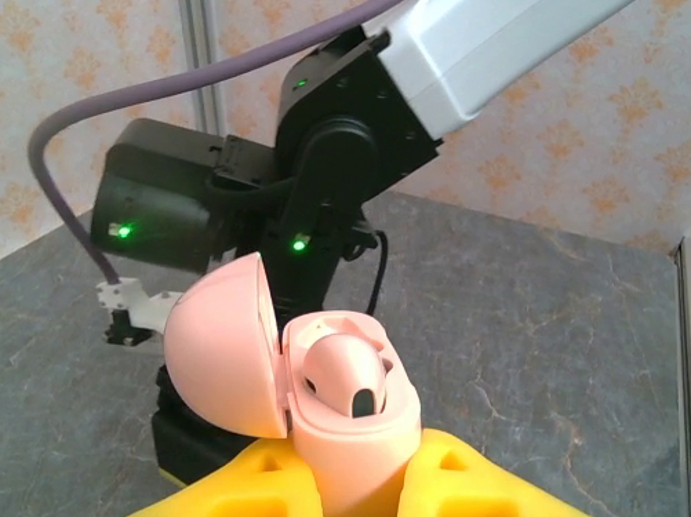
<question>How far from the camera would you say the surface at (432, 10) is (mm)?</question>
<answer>218 mm</answer>
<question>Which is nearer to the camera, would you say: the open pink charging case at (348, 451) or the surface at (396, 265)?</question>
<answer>The open pink charging case at (348, 451)</answer>
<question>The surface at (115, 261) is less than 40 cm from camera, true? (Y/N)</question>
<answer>N</answer>
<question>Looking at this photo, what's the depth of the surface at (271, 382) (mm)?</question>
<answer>73 mm</answer>
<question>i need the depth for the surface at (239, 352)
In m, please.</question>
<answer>0.073 m</answer>
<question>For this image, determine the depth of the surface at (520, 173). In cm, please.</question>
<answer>73.5 cm</answer>
